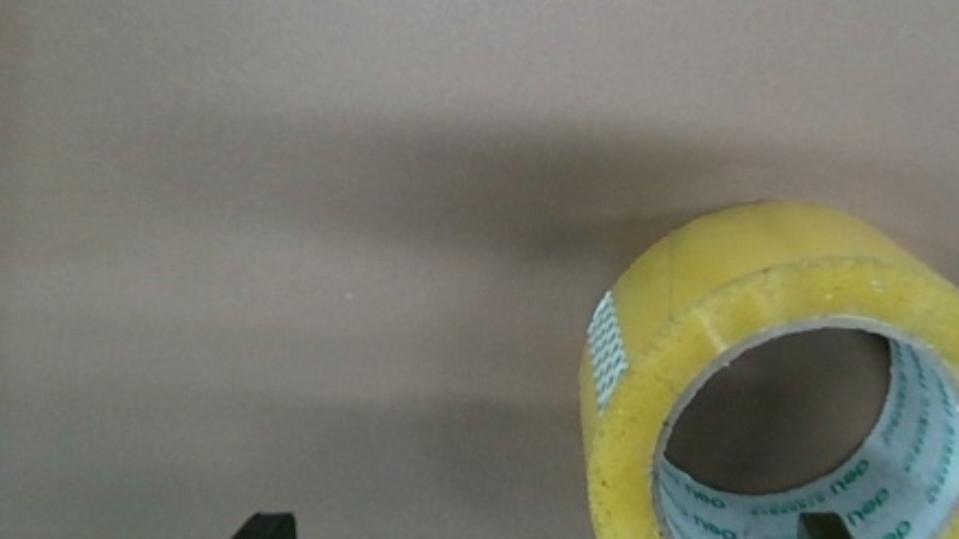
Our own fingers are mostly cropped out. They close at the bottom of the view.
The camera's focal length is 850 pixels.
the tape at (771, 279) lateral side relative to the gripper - Right
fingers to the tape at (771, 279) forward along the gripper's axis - 3.0 cm
